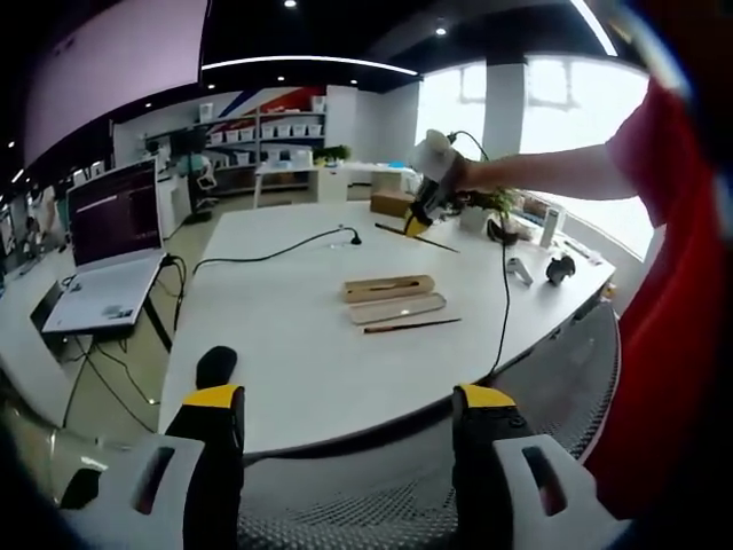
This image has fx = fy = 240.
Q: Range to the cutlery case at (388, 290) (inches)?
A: 22.7 inches.
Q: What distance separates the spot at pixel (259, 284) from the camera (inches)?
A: 23.3 inches.
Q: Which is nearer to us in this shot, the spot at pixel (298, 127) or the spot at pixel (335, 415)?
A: The spot at pixel (335, 415).
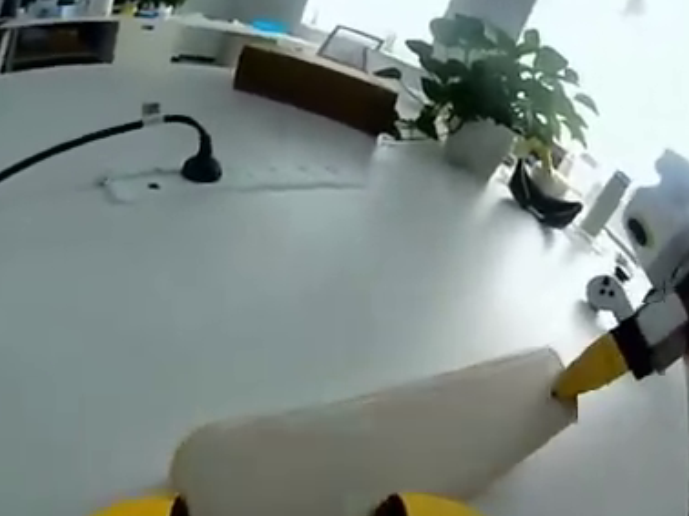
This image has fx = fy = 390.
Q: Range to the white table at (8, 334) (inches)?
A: 5.7 inches.
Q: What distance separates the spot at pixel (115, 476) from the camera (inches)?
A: 4.7 inches.
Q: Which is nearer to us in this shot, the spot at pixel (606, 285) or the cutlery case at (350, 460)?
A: The cutlery case at (350, 460).
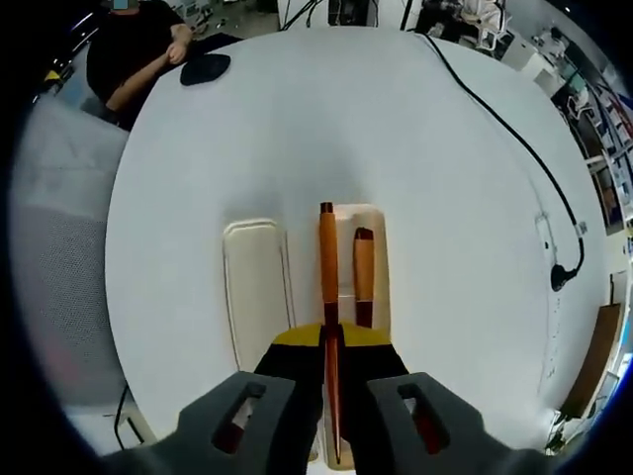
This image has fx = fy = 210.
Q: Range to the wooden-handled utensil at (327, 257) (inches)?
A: 4.8 inches.
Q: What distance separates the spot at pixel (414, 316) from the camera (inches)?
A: 5.9 inches.
